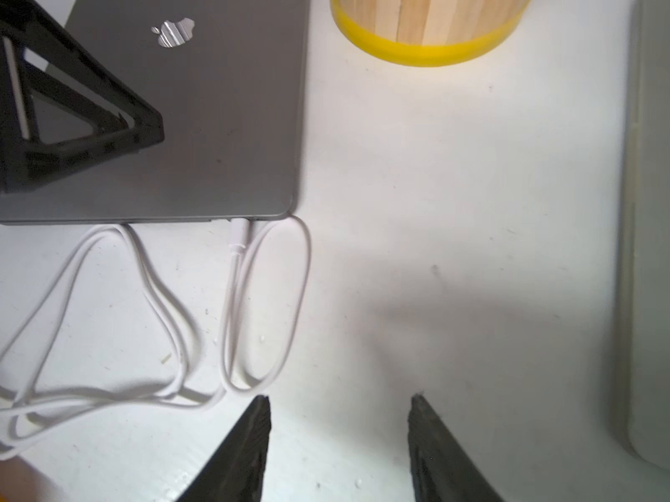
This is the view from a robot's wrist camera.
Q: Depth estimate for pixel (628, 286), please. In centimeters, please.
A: ~15.5 cm.
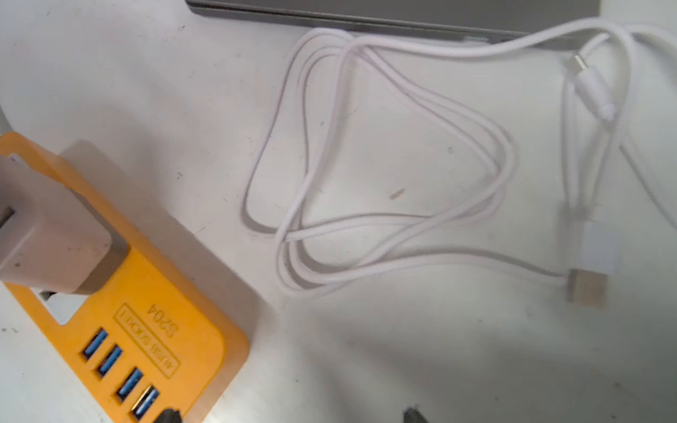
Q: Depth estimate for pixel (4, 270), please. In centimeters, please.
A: ~9.0 cm.
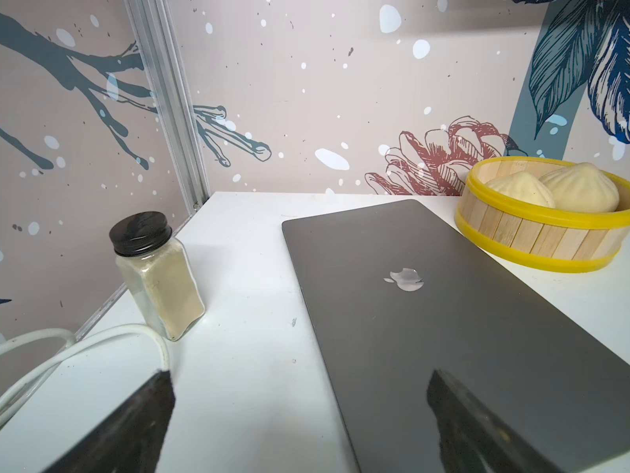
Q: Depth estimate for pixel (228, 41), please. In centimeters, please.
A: ~40.2 cm.
